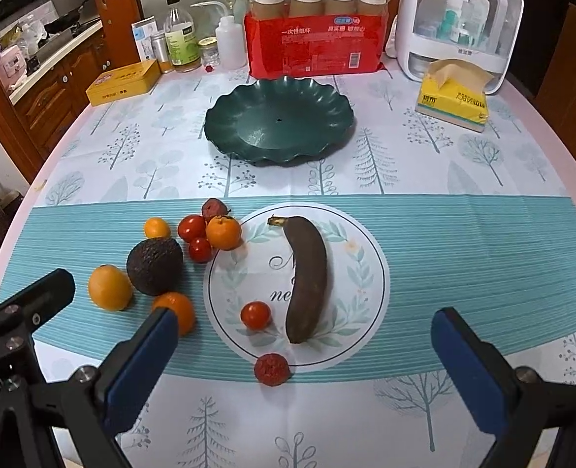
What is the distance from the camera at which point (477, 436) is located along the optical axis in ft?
0.667

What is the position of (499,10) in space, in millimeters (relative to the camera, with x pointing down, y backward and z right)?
(-446, -362, 419)

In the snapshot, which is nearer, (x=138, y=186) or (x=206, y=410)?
(x=206, y=410)

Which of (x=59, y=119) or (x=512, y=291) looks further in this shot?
(x=59, y=119)

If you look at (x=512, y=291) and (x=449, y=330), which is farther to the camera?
(x=512, y=291)

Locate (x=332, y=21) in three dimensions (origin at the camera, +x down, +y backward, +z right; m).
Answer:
(-0.392, -0.451, 0.076)

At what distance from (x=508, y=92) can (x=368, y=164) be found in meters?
0.524

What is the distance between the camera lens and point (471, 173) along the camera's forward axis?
1.290 ft

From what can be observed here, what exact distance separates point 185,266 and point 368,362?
22.5 cm

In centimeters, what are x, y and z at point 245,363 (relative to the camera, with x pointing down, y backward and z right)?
(12.6, -27.2, -4.2)

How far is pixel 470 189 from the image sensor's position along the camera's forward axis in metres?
0.375

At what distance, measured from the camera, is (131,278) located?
282 mm

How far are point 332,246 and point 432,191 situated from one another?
16.8 centimetres

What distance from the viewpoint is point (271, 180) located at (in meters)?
0.401

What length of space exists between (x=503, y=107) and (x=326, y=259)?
56.3 centimetres

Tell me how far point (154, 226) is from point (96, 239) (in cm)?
11.6

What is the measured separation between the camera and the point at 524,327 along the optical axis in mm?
257

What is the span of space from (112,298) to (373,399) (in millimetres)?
282

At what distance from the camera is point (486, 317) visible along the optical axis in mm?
273

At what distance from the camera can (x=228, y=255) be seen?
0.341 metres

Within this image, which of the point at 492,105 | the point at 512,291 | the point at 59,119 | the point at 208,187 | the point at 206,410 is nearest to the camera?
the point at 206,410

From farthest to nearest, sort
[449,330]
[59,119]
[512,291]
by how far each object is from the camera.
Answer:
[59,119]
[512,291]
[449,330]

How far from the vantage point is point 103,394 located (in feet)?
0.206
